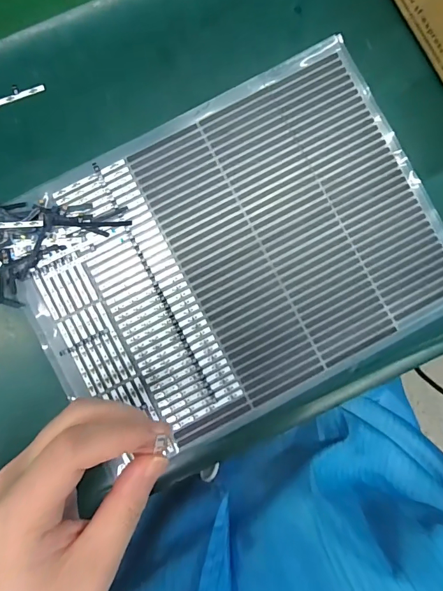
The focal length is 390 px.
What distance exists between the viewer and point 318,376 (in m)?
0.31

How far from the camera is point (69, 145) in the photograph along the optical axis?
10.92 inches

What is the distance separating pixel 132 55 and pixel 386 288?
26.7 cm

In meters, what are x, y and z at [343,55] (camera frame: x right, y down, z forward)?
(0.095, -0.190, 0.289)

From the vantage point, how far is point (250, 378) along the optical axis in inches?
12.05

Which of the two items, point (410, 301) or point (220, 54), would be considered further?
point (410, 301)

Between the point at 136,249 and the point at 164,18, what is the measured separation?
0.18 m

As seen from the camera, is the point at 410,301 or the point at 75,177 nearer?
the point at 75,177

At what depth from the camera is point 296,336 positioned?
1.005 ft

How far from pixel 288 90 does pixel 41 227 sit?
217mm

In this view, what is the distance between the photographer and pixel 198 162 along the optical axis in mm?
289

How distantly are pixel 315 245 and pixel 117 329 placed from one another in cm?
16.3

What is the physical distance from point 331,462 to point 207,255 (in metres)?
0.16

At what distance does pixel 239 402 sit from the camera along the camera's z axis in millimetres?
308

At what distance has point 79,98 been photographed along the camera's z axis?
27.6 centimetres

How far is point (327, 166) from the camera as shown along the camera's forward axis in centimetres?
29.7

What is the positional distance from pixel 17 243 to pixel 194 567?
0.790 ft

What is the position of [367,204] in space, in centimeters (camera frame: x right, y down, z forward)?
(11.2, -7.3, 30.3)

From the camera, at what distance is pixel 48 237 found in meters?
0.28

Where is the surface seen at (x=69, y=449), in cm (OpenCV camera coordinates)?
(-6.5, 6.3, 17.0)
